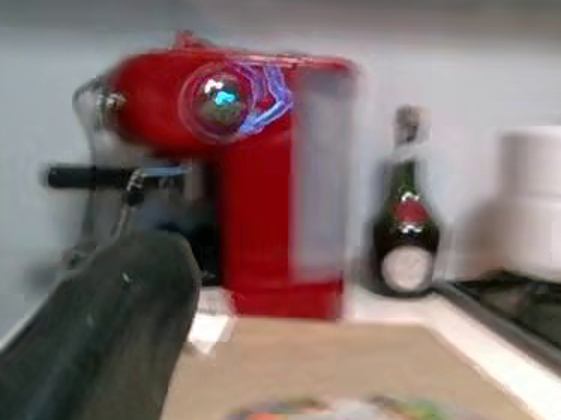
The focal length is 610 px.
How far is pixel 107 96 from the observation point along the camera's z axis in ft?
1.90

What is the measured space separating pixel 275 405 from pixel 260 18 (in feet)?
1.98

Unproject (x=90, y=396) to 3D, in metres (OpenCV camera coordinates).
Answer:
(-0.019, 0.019, 0.063)

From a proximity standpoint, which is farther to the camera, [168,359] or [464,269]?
[464,269]

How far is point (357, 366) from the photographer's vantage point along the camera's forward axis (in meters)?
0.49

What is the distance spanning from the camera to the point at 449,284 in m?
0.76

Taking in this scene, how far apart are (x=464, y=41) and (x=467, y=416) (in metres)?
0.60

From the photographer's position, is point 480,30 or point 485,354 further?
point 480,30

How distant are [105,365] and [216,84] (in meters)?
0.51

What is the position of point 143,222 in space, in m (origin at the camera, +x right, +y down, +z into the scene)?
(-0.148, 0.014, 0.684)

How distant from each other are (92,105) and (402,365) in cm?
45.3

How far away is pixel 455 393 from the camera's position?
441mm

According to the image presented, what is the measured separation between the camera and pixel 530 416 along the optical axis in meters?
0.40

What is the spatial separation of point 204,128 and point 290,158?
0.08 metres

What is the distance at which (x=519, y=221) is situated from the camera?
669 mm

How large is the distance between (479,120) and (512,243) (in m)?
0.22

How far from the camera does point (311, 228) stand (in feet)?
1.95

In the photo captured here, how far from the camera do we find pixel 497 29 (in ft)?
2.69

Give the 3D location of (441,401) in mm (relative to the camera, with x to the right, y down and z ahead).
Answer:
(115, 137, 428)

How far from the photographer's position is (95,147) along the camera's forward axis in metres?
0.69

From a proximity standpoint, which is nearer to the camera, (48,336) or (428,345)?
(48,336)

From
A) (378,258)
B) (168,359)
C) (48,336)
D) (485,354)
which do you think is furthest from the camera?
(378,258)

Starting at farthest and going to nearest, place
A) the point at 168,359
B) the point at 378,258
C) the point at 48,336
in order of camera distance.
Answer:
the point at 378,258
the point at 168,359
the point at 48,336
